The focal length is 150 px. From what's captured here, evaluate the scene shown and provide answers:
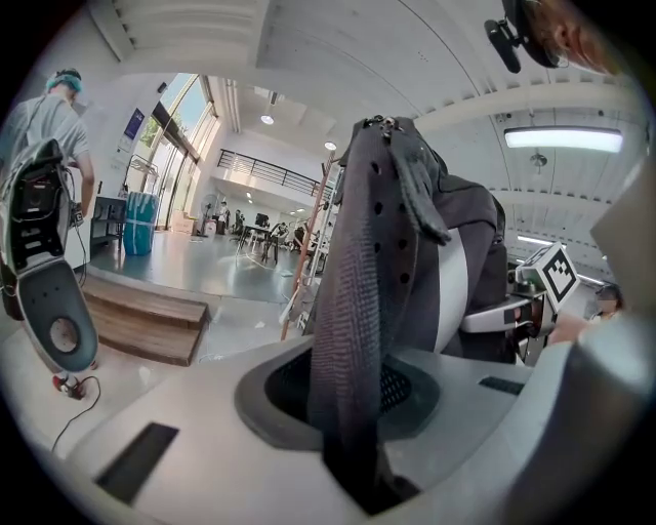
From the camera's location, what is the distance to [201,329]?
3.796ft

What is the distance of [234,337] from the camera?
130.9 centimetres

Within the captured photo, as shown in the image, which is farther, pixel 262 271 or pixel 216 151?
pixel 216 151

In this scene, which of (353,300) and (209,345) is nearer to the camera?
(353,300)

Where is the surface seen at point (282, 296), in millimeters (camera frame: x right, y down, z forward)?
(-627, 465, 1922)

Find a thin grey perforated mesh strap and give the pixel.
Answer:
[354,338]

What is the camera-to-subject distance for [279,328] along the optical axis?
1701 millimetres

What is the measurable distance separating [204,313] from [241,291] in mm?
502

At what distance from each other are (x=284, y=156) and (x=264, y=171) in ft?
3.816

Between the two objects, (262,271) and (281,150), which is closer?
(262,271)

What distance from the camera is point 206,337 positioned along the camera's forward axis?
1.151 metres

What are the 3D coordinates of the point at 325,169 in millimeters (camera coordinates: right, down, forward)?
(-36, -616, 949)

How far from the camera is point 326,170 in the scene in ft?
3.108

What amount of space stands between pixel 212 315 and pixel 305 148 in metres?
7.706

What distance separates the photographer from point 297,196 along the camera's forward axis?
21.934 feet

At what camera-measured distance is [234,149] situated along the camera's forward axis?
5099mm

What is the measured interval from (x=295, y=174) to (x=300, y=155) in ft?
3.315

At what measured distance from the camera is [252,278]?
2221 millimetres
